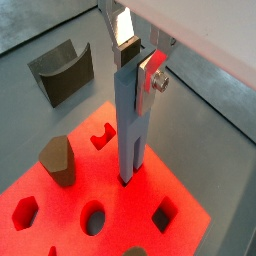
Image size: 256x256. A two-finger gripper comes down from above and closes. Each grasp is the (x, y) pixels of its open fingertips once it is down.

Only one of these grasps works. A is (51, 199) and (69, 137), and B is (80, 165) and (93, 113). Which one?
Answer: A

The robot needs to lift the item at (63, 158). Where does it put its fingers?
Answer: [[42, 183], [80, 147]]

